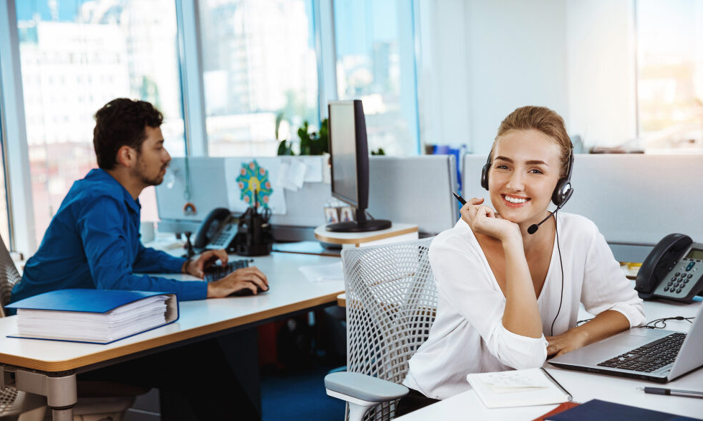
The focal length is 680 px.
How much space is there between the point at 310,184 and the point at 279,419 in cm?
97

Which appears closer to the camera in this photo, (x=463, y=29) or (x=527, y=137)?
(x=527, y=137)

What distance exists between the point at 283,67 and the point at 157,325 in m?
3.58

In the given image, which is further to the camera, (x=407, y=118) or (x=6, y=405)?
(x=407, y=118)

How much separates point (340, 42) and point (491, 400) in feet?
15.3

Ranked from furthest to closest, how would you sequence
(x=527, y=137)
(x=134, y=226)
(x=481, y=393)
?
(x=134, y=226)
(x=527, y=137)
(x=481, y=393)

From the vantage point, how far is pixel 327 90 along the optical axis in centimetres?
530

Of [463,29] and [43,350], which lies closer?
[43,350]

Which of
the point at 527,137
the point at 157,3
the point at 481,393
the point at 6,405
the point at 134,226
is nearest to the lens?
the point at 481,393

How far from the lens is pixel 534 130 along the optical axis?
1406 mm

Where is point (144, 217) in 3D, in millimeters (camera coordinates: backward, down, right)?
(-3610, 36, -1101)

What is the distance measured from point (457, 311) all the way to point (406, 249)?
40 cm

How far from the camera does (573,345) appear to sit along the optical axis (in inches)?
52.2

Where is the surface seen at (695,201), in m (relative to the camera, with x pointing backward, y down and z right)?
(-1.91, -0.03, 0.97)

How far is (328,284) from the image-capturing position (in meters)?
2.11

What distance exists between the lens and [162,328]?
167cm

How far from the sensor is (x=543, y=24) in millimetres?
5677

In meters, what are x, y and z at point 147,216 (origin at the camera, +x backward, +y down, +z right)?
(-3.59, 0.03, -1.08)

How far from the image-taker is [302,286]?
2088 mm

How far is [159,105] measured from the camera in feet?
13.9

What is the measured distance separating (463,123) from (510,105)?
1.43 ft

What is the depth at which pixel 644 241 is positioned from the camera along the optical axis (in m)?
2.01

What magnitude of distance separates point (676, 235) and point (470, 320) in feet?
2.67
